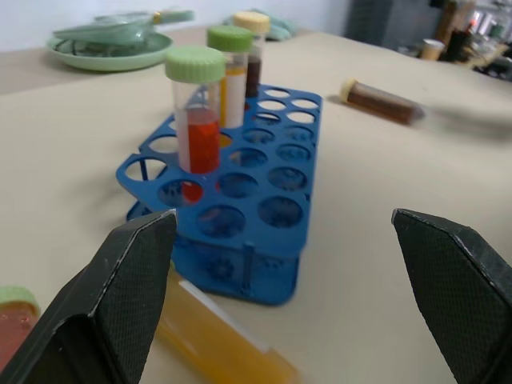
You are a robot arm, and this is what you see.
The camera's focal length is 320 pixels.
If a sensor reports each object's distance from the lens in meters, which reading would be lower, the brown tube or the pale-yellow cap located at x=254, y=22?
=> the pale-yellow cap
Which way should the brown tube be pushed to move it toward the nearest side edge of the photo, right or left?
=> right
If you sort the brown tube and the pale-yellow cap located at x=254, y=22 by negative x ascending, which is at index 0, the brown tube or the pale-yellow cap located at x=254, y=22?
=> the brown tube
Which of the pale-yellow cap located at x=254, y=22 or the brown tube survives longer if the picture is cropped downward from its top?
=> the brown tube
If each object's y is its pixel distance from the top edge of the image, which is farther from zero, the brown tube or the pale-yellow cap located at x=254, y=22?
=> the brown tube
